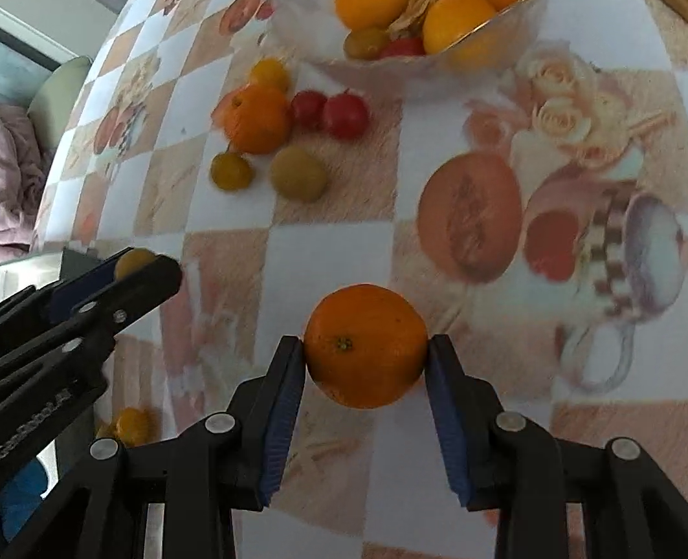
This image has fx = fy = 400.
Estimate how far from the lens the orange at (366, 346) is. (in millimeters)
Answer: Maybe 109 millimeters.
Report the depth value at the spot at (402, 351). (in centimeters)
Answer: Roughly 11.0 centimeters.
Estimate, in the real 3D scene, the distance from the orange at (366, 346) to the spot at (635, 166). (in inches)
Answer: The distance is about 4.6 inches.
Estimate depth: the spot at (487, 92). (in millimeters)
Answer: The depth is 147 millimeters.
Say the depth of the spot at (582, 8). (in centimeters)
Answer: About 12.8 centimeters from the camera.
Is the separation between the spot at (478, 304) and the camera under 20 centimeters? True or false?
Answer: true
